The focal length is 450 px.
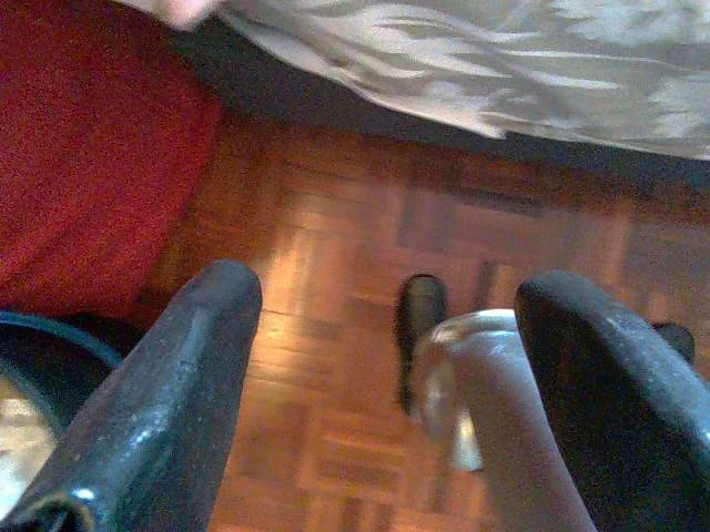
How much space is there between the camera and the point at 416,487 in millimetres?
636

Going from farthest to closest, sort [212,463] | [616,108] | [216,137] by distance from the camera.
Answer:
[216,137] > [616,108] > [212,463]

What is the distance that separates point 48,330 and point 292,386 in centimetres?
32.1

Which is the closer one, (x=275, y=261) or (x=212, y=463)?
(x=212, y=463)

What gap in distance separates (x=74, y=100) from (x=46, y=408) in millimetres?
270

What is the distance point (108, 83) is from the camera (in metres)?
0.430

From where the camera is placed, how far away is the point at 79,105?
0.409 metres

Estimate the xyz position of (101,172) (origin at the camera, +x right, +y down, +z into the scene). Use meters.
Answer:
(-0.263, -0.095, 0.460)

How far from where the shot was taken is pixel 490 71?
0.350 meters

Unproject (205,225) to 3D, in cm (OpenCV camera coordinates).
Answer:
(-21.6, -5.5, 64.0)

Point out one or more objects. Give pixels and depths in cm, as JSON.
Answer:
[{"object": "parquet floor", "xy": [332, 365], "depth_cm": 64.0}]

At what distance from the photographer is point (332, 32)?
33.2 cm

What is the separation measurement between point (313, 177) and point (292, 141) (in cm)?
6.0

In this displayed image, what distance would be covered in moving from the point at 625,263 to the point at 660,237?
0.205 feet

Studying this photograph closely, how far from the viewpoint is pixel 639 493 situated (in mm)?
61

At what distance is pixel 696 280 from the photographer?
0.629 meters

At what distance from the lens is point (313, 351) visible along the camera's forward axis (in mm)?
641

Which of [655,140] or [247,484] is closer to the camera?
[655,140]
